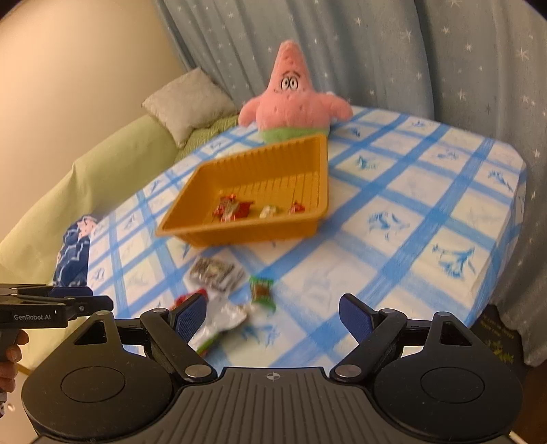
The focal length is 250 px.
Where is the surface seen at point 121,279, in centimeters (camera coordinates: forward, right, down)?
(43.7, -29.9, 8.5)

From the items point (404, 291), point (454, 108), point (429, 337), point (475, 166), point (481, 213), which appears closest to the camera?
point (429, 337)

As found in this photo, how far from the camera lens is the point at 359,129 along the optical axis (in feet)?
1.827

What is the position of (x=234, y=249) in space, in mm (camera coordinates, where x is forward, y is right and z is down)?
(397, -61, 20)

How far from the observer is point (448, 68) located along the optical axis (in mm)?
417

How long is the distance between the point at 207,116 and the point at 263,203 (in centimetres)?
109.4

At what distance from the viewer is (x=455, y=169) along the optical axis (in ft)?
1.164

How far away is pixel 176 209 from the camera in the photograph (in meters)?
0.428

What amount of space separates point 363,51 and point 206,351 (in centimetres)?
86.9

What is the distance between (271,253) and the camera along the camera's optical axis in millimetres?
365

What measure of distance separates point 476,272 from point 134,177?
1.584 meters

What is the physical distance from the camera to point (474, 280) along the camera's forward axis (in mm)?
222

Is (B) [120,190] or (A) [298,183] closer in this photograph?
(A) [298,183]

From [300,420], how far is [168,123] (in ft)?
4.951

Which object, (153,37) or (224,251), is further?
(153,37)

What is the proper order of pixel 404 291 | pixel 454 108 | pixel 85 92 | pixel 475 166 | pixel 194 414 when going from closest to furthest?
pixel 194 414 < pixel 404 291 < pixel 475 166 < pixel 454 108 < pixel 85 92

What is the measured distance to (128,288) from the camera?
1.343 feet

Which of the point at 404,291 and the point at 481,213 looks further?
the point at 481,213

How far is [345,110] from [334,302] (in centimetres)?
40.6

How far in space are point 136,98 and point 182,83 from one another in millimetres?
351

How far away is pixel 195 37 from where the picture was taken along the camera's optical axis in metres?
1.116

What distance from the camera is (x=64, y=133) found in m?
1.118

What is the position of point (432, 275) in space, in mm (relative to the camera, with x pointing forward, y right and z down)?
(251, 185, 45)
